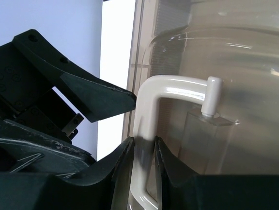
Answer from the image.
Q: Check the distance from my fingertips to the curved pale plastic handle near (x=145, y=121).
A: 0.7 in
